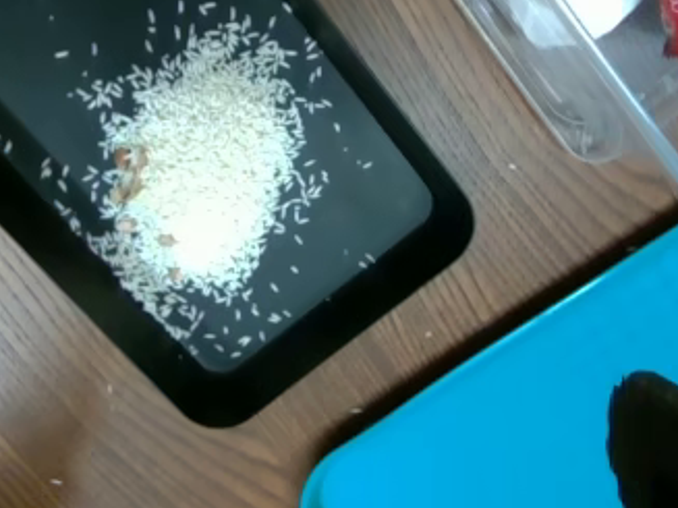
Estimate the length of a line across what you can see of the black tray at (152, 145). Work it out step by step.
True size ≈ 20.5 cm
Opposite edges: (30, 250), (316, 5)
Size in the image = √((316 - 30)² + (250 - 5)²) = 377 px
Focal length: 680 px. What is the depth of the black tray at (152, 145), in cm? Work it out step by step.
Depth = focal length · true size / size in the image = 680 · 20.5 / 377 = 37.0 cm
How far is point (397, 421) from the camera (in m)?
0.41
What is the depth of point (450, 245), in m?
0.39
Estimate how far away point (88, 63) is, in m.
0.35
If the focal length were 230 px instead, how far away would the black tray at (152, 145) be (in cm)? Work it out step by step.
Depth = focal length · true size / size in the image = 230 · 20.5 / 377 = 12.5 cm
